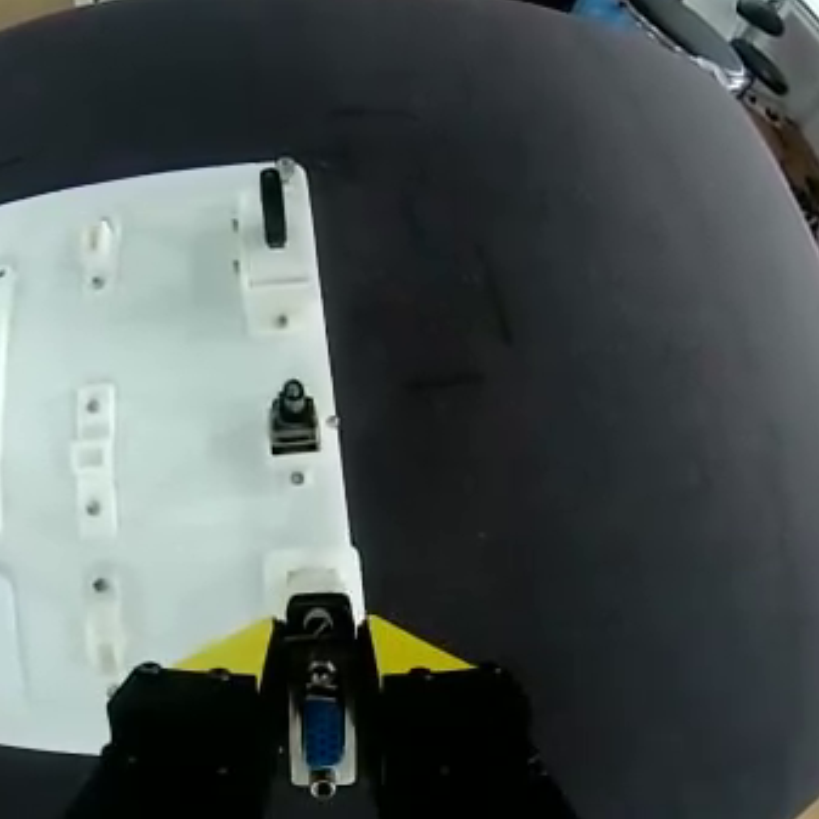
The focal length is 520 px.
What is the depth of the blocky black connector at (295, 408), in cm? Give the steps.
Physical size ≈ 2.5 cm
Edge pixels: (295, 380), (295, 453)
Size in pixels = 453 − 380 = 73 px
Depth = focal length × physical size ÷ size in pixels = 520 × 2.5 ÷ 73 = 17.8 cm
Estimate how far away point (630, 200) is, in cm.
25.2
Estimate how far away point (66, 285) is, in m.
0.196
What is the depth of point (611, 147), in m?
0.262
